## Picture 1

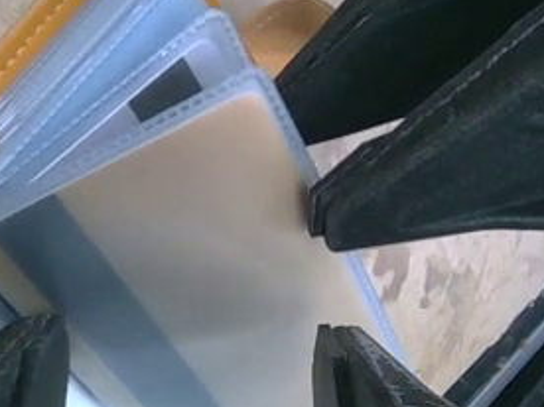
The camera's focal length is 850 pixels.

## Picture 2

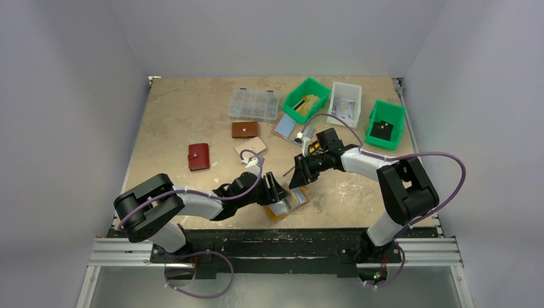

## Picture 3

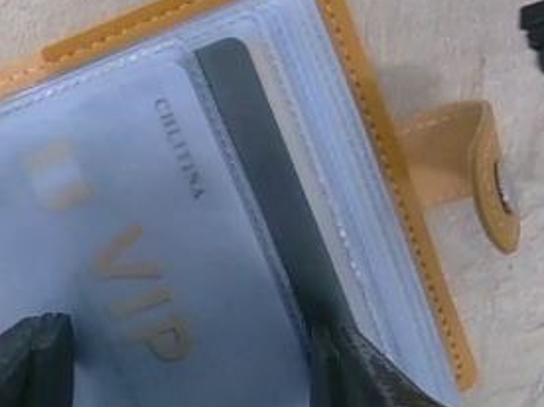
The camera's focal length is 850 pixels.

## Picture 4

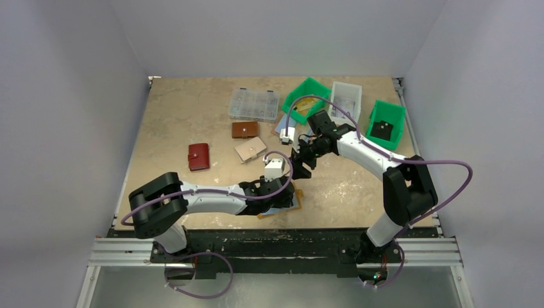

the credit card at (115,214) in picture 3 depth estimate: 14.4 cm
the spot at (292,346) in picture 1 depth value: 16.7 cm
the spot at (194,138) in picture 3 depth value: 14.2 cm
